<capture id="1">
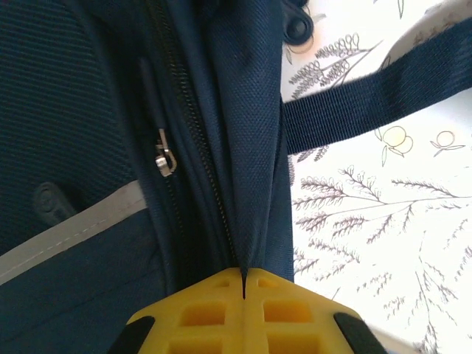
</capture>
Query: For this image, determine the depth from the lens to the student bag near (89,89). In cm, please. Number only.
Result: 11.3
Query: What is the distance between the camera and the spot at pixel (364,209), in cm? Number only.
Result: 13.4
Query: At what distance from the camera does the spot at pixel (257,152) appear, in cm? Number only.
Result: 9.6
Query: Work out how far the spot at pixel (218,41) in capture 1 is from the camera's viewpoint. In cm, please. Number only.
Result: 9.9
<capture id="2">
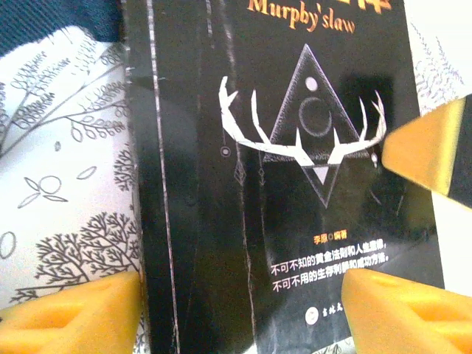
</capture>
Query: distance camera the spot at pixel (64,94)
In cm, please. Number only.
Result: 9.4
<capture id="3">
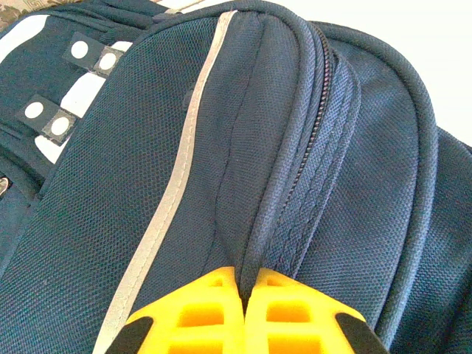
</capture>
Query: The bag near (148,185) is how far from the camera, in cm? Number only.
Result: 12.6
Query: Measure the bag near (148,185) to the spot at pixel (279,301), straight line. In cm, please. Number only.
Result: 7.9
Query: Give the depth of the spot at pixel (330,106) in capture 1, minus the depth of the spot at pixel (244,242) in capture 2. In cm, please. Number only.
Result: 3.1
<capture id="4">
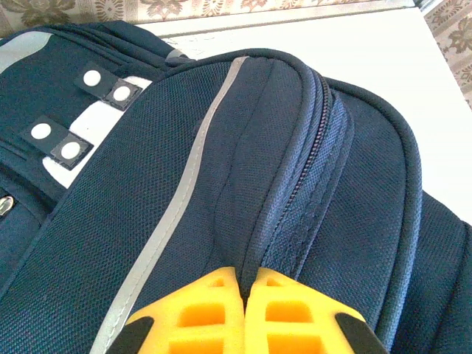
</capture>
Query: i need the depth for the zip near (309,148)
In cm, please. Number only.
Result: 10.1
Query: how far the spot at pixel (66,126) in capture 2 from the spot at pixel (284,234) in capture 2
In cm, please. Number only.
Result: 8.3
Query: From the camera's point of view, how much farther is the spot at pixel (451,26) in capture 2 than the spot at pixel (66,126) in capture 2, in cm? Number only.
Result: 12.6
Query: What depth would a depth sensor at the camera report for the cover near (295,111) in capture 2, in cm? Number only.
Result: 11.3
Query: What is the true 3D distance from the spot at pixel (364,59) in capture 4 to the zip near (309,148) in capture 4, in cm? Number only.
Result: 47.5
